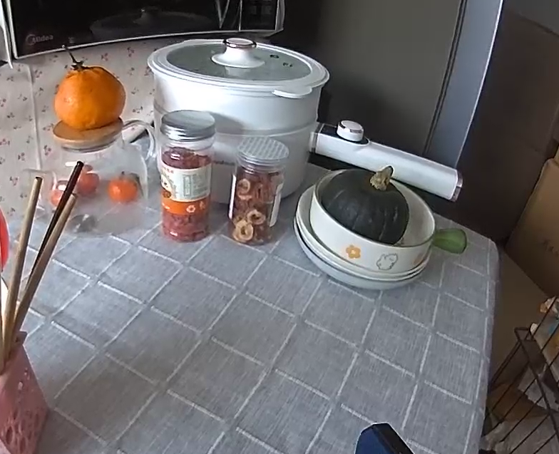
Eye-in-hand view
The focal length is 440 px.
the spot at pixel (28, 413) distance from viewpoint - 27 centimeters
spatial distance the white cooker near (236, 87) to the spot at pixel (28, 413) - 39 centimeters
estimated depth of the spot at pixel (260, 71) - 54 centimeters
the spot at pixel (446, 39) depth beyond the spot at pixel (202, 252) - 16 centimeters
distance from camera to the white cooker near (236, 87) - 47 centimeters
